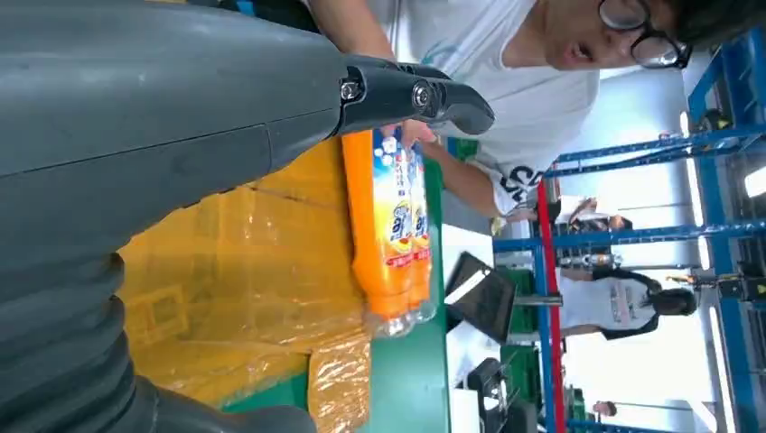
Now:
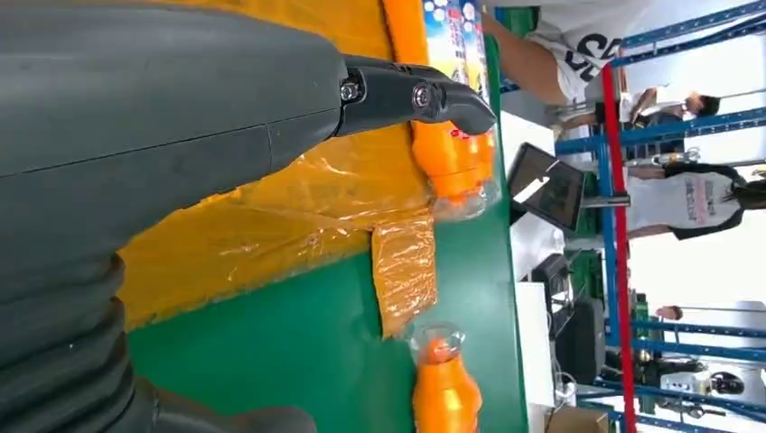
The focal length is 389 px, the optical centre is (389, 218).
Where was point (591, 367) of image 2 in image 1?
out of view
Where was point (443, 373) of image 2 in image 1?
out of view
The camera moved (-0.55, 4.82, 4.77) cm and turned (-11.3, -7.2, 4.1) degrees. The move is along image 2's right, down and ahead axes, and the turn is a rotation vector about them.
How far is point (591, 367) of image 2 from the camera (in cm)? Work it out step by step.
In image 1: out of view, so can't triangulate
Depth by eye ≈ 96.2 cm
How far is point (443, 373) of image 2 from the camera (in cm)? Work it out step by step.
In image 1: out of view, so can't triangulate
Depth by eye ≈ 38.8 cm
